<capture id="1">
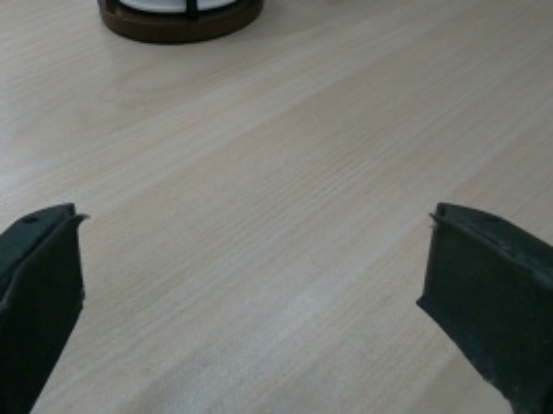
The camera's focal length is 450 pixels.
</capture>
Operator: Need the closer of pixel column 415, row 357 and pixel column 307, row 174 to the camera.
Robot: Pixel column 415, row 357 is closer to the camera.
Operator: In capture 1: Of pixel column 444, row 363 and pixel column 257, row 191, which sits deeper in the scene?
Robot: The farther one is pixel column 257, row 191.
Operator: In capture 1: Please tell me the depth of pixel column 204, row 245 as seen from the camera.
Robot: Estimated at 158 millimetres.
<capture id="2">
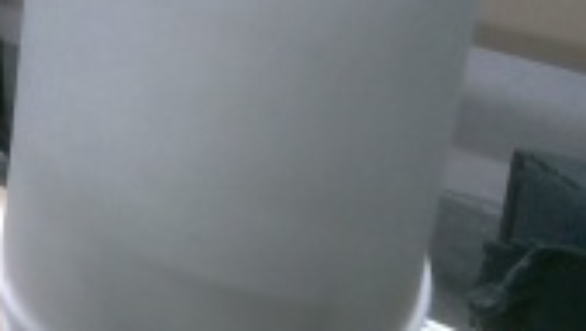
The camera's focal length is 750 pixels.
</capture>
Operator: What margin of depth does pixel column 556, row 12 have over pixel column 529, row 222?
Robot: 1415 millimetres farther.
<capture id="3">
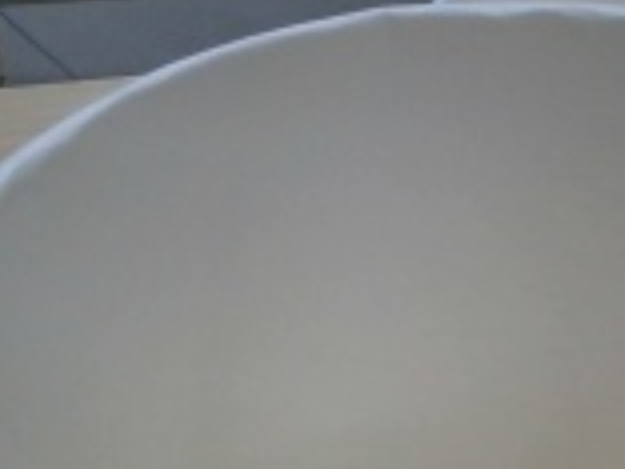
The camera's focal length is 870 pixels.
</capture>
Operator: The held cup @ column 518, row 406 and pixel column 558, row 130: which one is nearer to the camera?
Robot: Should be pixel column 558, row 130.
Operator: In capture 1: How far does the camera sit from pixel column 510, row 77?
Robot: 245 millimetres or so.
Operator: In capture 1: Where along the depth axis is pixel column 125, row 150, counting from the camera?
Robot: Roughly 189 millimetres.
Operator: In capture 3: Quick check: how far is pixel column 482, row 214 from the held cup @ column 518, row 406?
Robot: Close to 35 millimetres.
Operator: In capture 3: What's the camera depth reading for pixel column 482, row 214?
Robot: 124 millimetres.
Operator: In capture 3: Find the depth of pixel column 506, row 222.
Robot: Looks like 124 millimetres.
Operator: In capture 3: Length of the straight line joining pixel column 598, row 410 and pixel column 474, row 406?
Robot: My estimate is 21 millimetres.
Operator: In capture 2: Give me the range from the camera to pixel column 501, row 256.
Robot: 103 millimetres from the camera.
